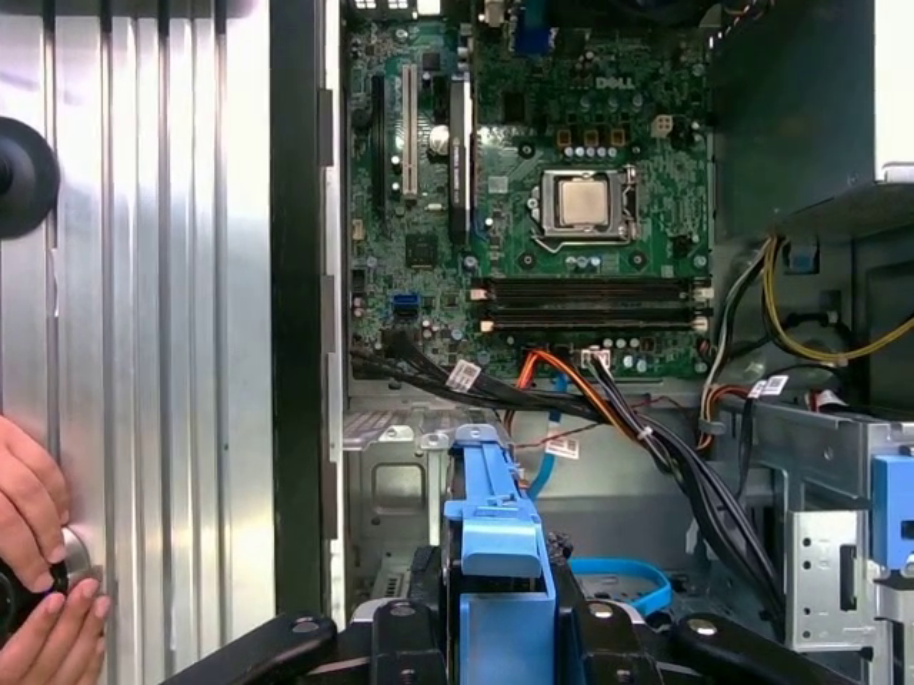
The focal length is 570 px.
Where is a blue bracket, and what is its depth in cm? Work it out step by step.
Location: (893, 471)
Endpoints: (892, 455), (892, 570)
Apparent size = 570 - 455 = 115 px
Real size ≈ 4.8 cm
Distance from the camera = focal length × real size / apparent size = 570 × 4.8 / 115 = 23.8 cm
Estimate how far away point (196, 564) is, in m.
0.401
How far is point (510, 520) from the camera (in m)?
0.134
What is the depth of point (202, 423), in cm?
39.9
